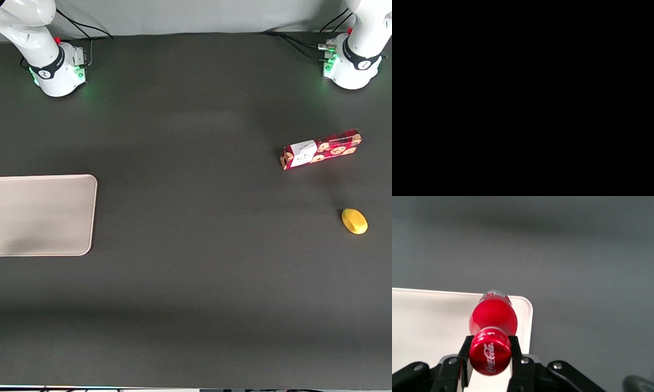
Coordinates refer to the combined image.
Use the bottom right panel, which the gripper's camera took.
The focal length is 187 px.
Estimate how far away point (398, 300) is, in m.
0.426
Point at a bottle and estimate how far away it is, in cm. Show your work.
Pixel: (493, 315)
Opposite edges: (470, 332), (515, 332)
Size in pixels = 515 - 470 = 45 px
True size ≈ 4.2 cm
Depth = focal length × true size / size in pixels = 187 × 4.2 / 45 = 17.5 cm
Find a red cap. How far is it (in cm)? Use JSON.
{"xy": [490, 352], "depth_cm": 11.4}
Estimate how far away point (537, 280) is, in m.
0.448
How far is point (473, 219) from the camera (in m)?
0.422
